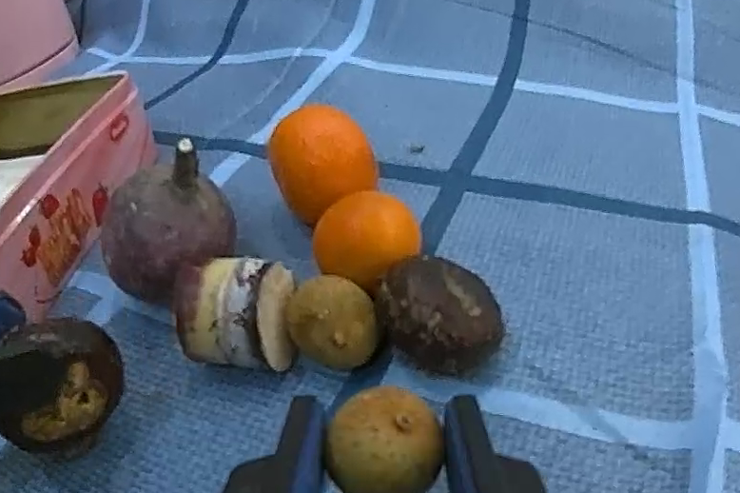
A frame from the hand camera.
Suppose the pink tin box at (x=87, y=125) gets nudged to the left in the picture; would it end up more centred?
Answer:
no
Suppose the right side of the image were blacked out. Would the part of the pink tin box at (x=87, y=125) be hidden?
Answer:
no
